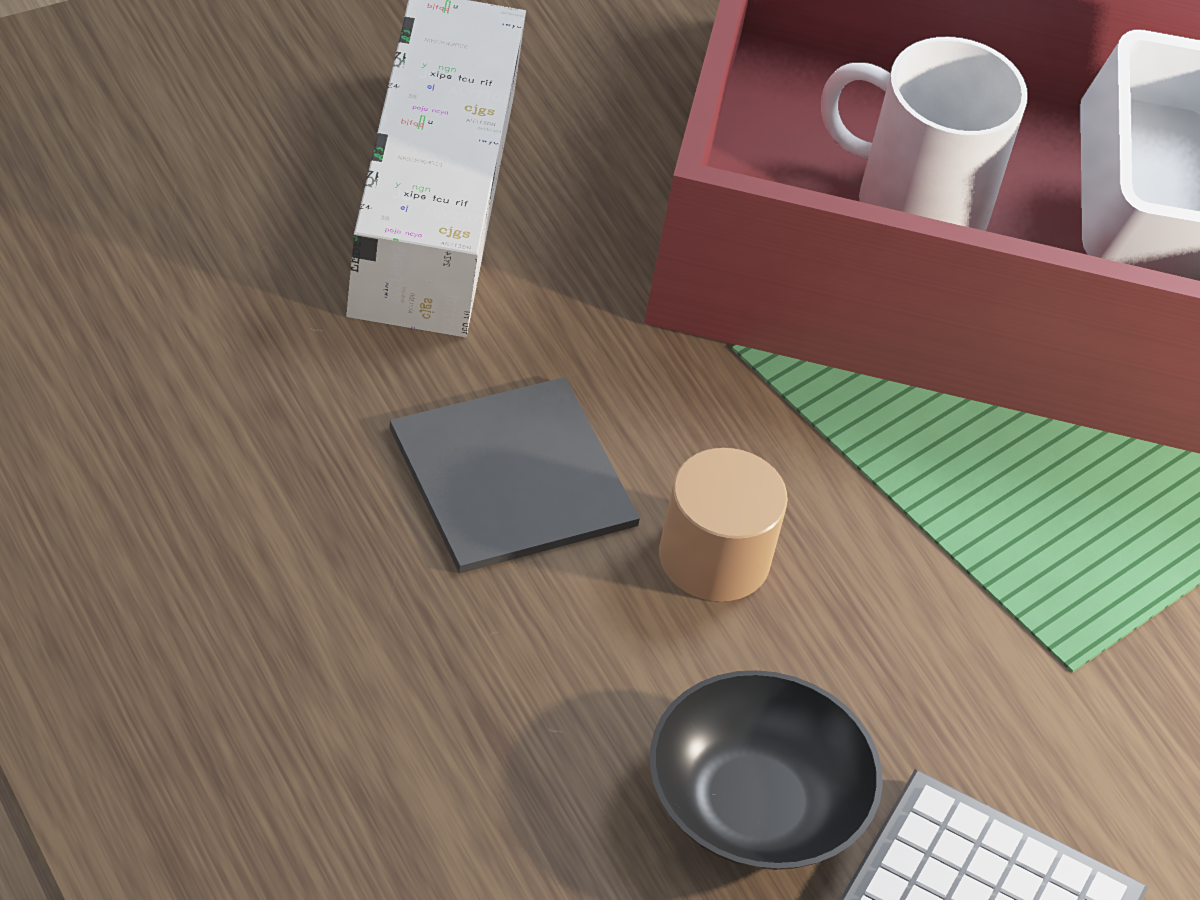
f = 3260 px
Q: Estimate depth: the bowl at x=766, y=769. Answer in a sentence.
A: The camera is 1.65 m from the bowl at x=766, y=769.
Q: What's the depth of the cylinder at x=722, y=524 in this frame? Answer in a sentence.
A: I'd say 1.68 m.
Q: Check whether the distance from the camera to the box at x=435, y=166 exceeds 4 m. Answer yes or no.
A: No
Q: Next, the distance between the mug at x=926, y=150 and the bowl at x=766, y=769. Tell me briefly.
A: Looks like 0.39 m.
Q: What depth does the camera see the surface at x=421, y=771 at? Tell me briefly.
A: 1.63 m, roughly.
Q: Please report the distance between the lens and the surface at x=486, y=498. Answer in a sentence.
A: I'd estimate 1.73 m.
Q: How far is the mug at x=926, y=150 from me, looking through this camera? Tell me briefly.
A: About 1.83 m.
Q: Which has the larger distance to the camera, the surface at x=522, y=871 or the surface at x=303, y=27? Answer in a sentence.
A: That's the surface at x=303, y=27.
